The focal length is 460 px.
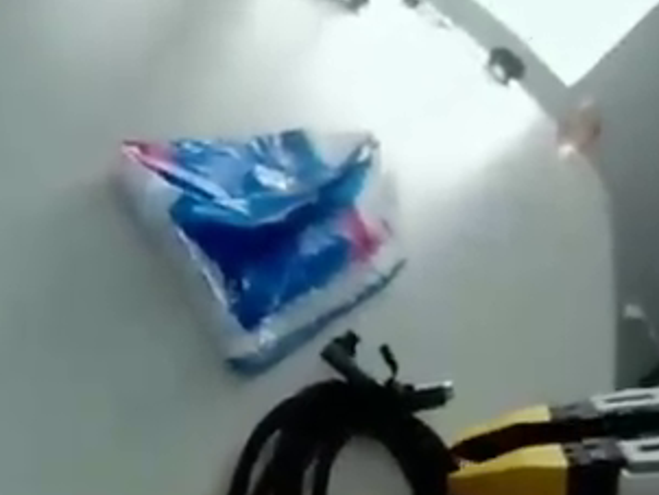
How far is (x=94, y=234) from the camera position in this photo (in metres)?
0.164

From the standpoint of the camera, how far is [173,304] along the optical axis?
0.543 ft

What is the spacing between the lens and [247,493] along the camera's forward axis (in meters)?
0.127

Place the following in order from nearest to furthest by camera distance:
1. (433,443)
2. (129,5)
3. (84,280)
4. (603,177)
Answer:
(84,280) < (433,443) < (129,5) < (603,177)

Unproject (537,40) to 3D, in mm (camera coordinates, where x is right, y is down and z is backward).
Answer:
(966, -972, -1820)

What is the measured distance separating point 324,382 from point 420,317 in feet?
0.332

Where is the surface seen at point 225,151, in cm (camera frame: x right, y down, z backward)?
(-5.1, -4.9, -22.7)

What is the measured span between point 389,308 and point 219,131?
0.443 ft

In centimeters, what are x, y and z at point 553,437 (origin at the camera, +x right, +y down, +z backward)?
(10.2, 7.8, -17.6)

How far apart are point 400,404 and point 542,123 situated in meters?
1.253

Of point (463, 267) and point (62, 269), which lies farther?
point (463, 267)

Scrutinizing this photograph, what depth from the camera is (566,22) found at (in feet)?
5.658

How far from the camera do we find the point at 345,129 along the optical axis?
1.135 feet

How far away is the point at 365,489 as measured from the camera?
163 millimetres

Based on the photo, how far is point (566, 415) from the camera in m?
0.181

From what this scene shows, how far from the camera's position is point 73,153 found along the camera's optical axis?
0.182 metres

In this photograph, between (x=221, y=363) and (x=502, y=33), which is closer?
(x=221, y=363)

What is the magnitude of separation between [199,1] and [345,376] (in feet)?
1.196

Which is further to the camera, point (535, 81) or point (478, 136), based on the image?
point (535, 81)

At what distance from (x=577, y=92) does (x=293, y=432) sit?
84.82 inches

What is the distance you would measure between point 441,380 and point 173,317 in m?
0.142

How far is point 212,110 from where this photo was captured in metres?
0.264

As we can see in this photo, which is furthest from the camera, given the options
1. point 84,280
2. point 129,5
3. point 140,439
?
point 129,5
